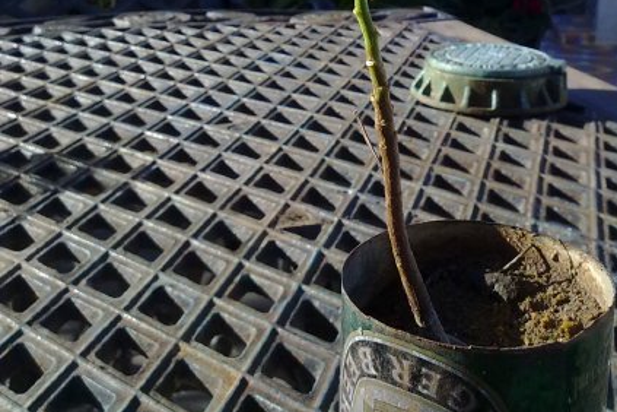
For the log: distance between the young plant stem located at x=391, y=161 and the tin can planter located at x=467, y=383? In cm, please. Use a full sentence.
From the young plant stem located at x=391, y=161 to the tin can planter located at x=467, y=383 it is 6.2 centimetres.
